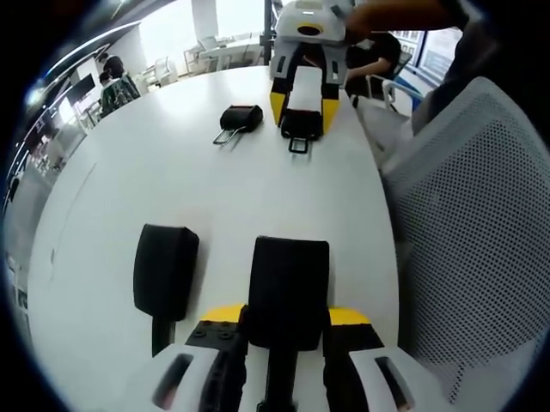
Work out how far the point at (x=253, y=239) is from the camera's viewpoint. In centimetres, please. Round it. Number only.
15
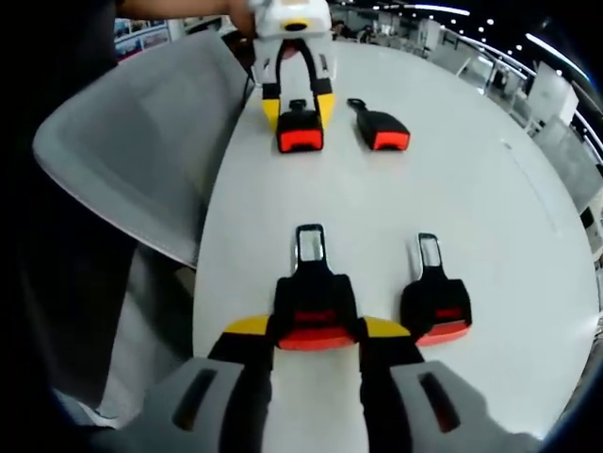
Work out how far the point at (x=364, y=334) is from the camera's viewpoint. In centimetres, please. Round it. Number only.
9
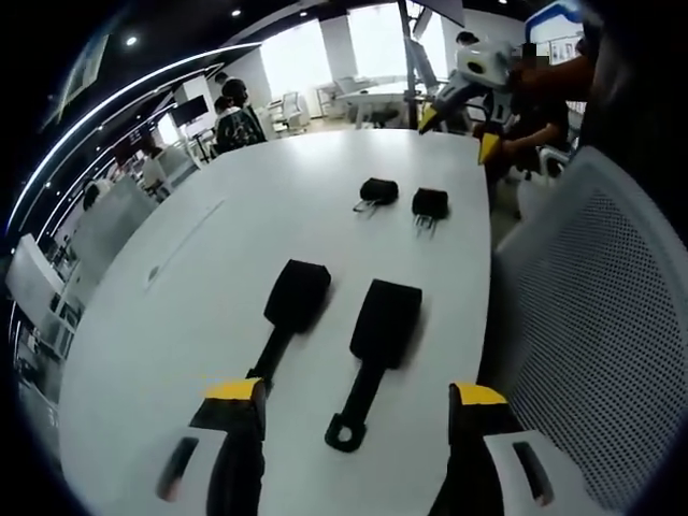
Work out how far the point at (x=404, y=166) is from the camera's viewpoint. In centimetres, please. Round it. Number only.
41
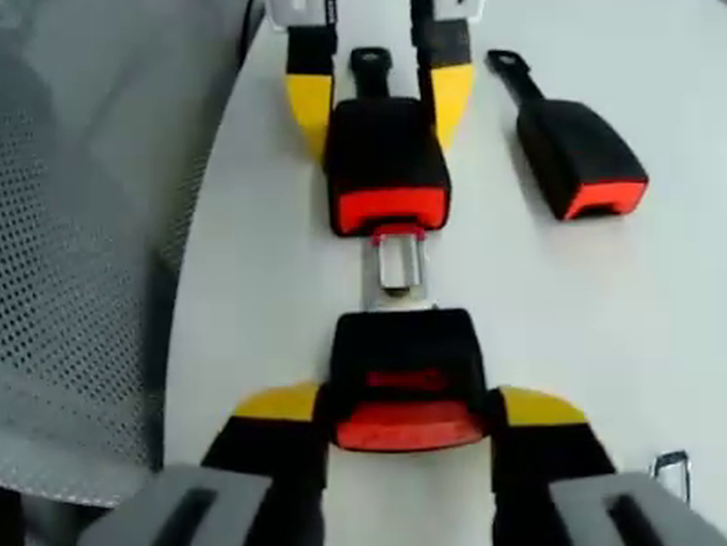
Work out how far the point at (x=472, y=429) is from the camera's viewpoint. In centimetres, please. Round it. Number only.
11
